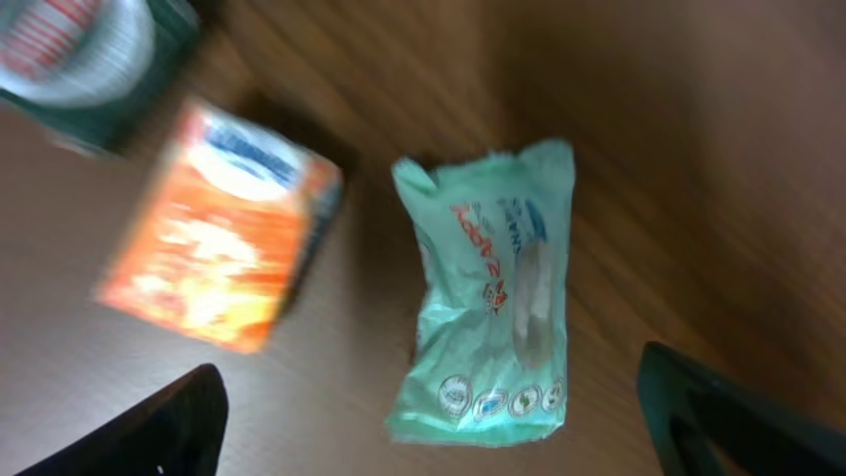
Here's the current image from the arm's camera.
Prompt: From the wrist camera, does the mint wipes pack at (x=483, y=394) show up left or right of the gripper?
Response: Right.

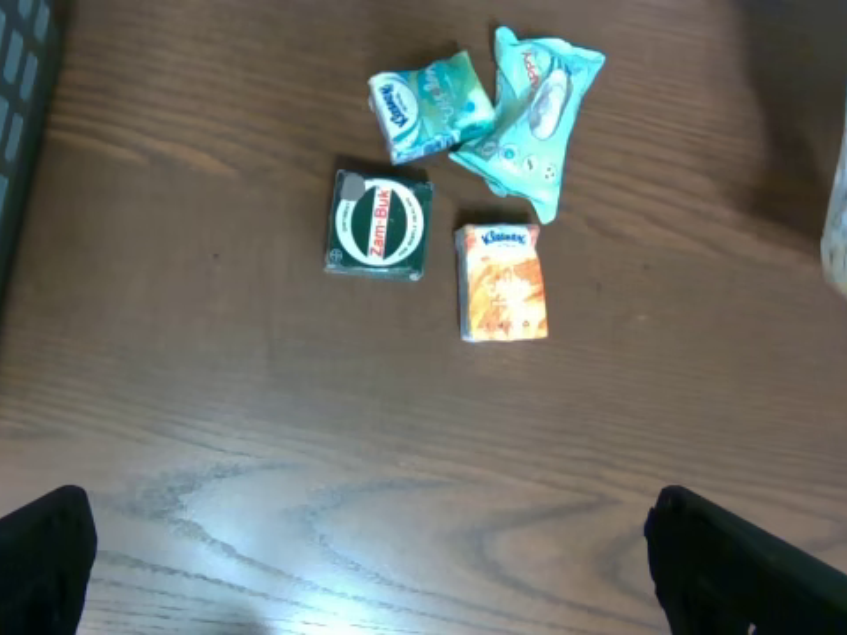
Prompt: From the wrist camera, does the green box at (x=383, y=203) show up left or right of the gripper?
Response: Right.

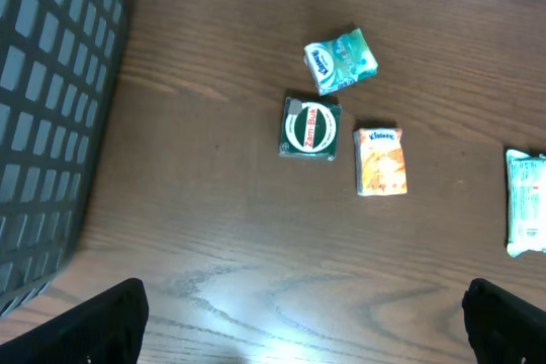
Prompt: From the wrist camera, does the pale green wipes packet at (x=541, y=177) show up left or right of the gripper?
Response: Right.

